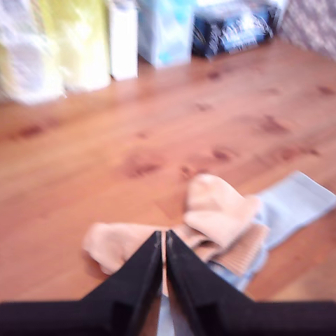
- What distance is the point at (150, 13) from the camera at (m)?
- about 0.683 m
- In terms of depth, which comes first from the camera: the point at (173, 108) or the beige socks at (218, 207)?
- the beige socks at (218, 207)
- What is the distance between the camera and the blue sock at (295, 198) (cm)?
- about 43.0 cm
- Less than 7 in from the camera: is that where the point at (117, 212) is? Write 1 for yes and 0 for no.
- 0
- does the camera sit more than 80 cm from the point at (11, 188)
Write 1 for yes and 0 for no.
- 0
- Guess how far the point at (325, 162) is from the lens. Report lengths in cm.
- about 50.1 cm
